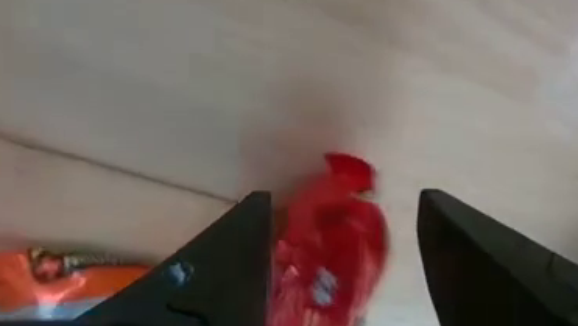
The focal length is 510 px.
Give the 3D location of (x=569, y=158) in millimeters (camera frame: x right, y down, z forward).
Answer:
(73, -1, 129)

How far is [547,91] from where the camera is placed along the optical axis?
11.3cm

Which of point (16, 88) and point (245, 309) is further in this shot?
point (16, 88)

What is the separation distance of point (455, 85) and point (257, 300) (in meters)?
0.063

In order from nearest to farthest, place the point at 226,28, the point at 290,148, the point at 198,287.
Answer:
the point at 198,287, the point at 226,28, the point at 290,148

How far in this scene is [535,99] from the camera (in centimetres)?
11.4

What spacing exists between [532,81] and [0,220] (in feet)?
0.425

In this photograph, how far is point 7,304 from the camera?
0.389 feet

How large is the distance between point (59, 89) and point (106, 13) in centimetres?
2.0

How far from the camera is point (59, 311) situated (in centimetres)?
12.1

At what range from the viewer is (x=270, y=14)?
3.74 inches

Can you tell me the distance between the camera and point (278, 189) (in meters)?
0.127

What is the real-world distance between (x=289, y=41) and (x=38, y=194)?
70 millimetres

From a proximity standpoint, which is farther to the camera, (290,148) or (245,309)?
(290,148)

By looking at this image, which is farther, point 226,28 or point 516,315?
point 226,28

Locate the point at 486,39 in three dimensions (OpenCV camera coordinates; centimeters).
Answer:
(4.1, -2.6, 10.3)

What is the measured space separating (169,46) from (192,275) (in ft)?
0.158

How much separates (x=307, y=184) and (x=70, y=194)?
5.6 centimetres

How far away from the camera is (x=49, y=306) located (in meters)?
0.120

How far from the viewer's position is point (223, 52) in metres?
0.100

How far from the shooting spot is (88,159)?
0.116 metres

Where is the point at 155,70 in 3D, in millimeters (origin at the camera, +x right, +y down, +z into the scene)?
(-27, -18, 101)

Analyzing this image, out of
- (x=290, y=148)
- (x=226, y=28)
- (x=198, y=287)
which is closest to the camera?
(x=198, y=287)
